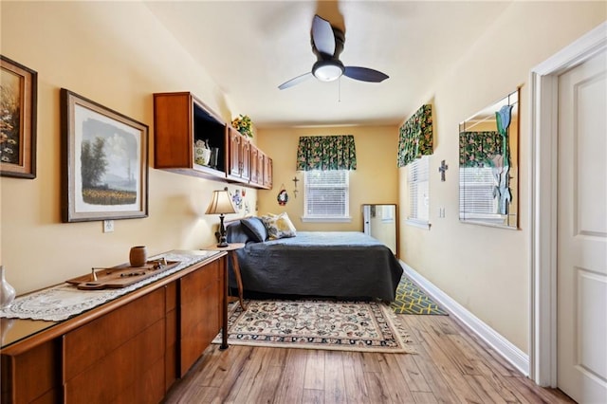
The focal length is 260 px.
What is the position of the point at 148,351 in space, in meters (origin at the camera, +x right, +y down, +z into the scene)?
(-0.78, 0.75, 1.32)

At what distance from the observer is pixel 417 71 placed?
2.97 meters

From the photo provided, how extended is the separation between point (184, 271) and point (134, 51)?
1.62m

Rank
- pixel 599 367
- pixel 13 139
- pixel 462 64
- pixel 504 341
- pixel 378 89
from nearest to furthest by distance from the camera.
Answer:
pixel 13 139, pixel 599 367, pixel 504 341, pixel 462 64, pixel 378 89

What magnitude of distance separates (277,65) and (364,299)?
2902 millimetres

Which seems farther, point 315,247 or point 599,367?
point 315,247

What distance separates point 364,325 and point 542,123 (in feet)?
7.07

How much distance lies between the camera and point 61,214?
1357 millimetres

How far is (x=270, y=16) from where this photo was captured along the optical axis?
2.06 meters

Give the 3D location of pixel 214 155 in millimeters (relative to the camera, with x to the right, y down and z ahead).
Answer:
(-918, -486, 2711)

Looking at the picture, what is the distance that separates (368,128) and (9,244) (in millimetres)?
4979

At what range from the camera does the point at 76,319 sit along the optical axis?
0.93 metres

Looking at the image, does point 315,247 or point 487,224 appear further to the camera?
point 315,247

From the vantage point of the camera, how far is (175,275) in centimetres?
152

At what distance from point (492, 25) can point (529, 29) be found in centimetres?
44

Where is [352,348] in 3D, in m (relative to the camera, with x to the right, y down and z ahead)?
(0.41, 1.22, 2.18)

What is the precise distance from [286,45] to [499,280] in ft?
9.02

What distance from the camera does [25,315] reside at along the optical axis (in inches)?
36.6

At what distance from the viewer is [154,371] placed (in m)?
1.37

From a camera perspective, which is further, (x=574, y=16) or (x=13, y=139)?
(x=574, y=16)

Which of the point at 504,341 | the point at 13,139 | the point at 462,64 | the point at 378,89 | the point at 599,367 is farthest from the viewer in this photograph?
the point at 378,89

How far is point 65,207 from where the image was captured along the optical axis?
1.37 metres

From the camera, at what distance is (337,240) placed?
3.63 m
